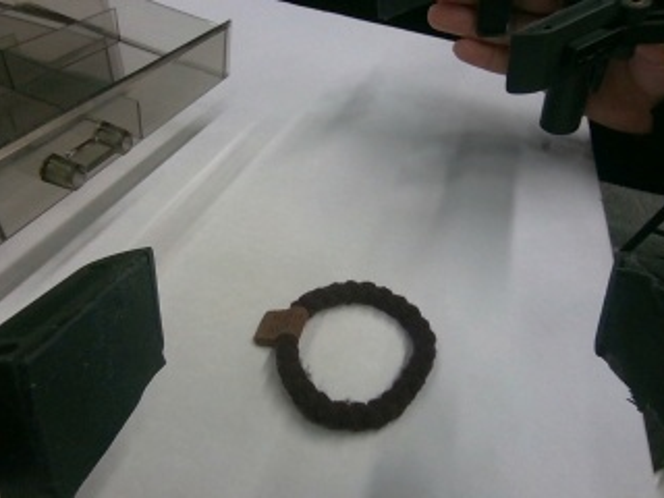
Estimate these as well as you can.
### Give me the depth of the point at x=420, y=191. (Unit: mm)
241 mm

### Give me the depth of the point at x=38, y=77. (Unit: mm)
212 mm

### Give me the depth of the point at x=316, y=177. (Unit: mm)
240 mm

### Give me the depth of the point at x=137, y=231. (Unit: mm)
197 mm

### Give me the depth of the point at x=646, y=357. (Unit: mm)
78 mm

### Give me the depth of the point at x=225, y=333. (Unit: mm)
165 mm

